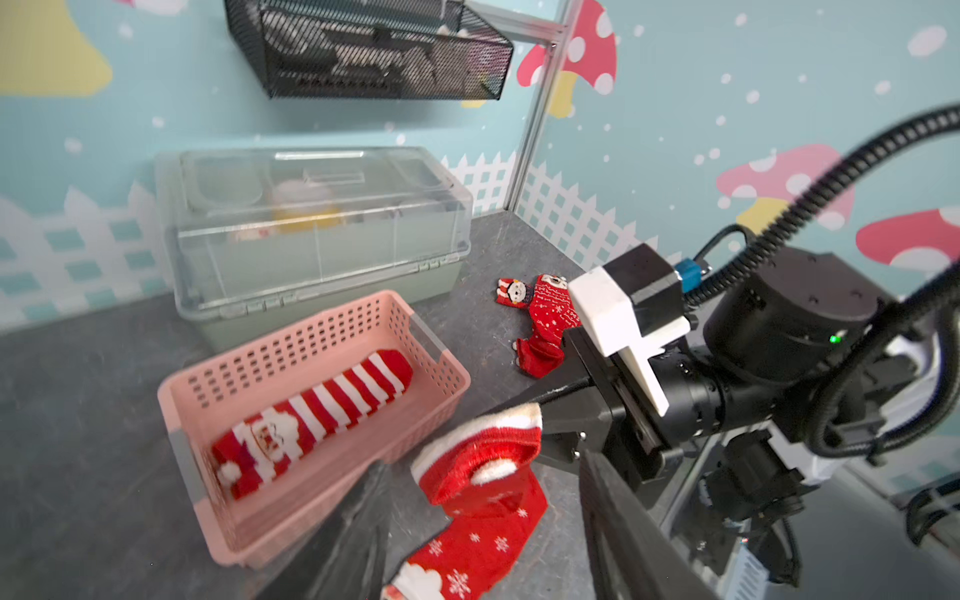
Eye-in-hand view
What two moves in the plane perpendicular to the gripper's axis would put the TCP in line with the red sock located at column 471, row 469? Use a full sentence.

Aligning the claw with the red sock located at column 471, row 469 in the gripper's frame takes 7 millimeters left and 64 millimeters down.

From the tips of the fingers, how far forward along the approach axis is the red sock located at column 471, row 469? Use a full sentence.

The forward distance from the fingertips along the gripper's axis to the red sock located at column 471, row 469 is 51 millimeters.

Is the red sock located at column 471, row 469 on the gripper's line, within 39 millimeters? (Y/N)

N

